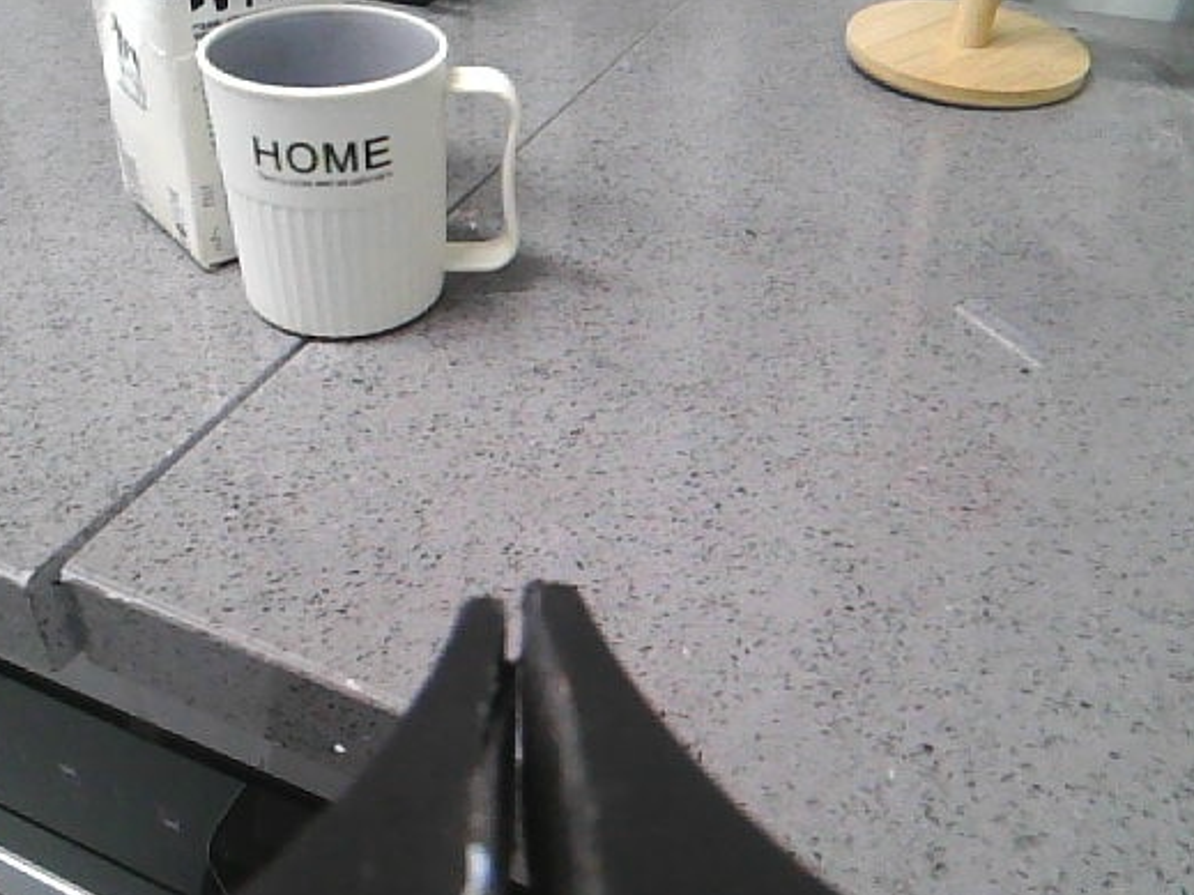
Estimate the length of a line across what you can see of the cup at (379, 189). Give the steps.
Actual span ≈ 11.5 cm
Endpoints: (343, 6), (406, 321)
Span in pixels = √((406 - 343)² + (321 - 6)²) = 321 px
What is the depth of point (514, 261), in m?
0.456
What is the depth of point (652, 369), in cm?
39.6
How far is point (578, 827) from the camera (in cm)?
7.7
